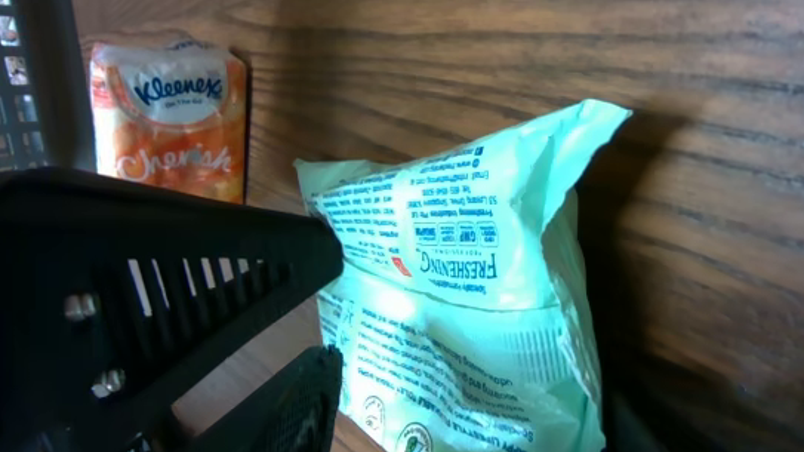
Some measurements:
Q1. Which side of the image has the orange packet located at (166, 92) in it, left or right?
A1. Left

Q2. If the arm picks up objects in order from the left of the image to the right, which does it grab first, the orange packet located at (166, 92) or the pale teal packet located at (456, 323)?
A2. The orange packet

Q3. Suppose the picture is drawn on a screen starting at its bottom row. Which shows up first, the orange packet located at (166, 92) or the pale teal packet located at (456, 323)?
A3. The pale teal packet

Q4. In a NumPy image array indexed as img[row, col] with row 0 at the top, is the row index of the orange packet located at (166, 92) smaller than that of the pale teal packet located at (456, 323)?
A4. Yes

